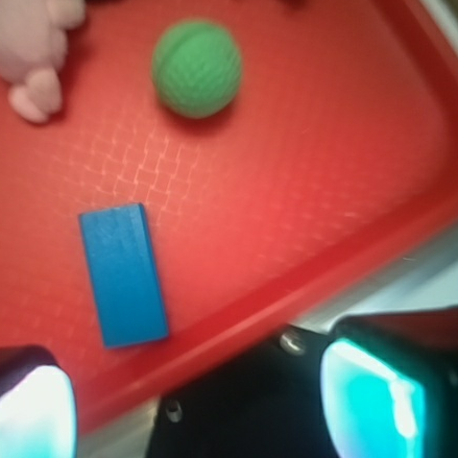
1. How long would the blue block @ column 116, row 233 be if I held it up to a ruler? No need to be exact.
6 cm
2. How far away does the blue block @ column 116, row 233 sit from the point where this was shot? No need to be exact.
16 cm
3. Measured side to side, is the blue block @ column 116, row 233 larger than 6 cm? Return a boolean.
false
